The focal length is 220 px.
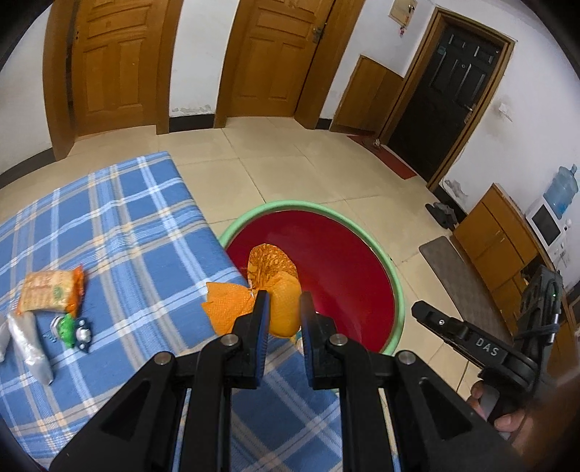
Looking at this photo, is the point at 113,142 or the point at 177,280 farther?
the point at 113,142

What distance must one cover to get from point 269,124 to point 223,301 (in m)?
1.987

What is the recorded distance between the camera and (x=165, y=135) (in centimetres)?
132.4

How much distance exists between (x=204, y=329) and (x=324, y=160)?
1633mm

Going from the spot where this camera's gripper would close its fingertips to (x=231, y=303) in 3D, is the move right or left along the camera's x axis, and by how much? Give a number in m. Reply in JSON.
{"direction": "left", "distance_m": 0.034}

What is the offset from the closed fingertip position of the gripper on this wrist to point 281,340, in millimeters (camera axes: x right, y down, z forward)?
(-5, 48, 41)

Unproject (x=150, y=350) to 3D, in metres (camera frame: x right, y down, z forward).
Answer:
(-0.107, 0.086, 0.135)

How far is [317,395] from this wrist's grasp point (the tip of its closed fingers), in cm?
9.4

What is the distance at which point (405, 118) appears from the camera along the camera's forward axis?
2.058 metres

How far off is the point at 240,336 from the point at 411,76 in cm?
278.6

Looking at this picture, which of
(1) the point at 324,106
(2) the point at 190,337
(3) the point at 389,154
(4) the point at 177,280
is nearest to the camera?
(2) the point at 190,337

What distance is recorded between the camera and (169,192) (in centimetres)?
24.4

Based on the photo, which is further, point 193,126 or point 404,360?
point 193,126

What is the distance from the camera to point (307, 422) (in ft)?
0.426

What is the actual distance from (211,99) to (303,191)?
3.252ft

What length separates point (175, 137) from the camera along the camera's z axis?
1.330m

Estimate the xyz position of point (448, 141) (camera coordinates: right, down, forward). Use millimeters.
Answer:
(1674, -1025, 1695)

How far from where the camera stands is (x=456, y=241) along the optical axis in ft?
4.760

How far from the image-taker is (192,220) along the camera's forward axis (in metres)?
0.227

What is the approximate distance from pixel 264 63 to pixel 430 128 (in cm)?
182.1

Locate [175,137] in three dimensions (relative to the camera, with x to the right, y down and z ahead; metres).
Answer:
(-0.796, -0.733, 1.325)

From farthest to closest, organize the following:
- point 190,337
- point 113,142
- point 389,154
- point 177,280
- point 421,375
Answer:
point 389,154 > point 113,142 > point 177,280 > point 190,337 > point 421,375

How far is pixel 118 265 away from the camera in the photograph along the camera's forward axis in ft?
0.553

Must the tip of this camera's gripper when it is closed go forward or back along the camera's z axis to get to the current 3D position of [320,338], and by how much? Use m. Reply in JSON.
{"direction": "back", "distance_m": 0.053}

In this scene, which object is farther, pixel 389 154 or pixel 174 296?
pixel 389 154

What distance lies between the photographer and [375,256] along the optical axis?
0.999 ft

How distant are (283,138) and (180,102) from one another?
858 millimetres
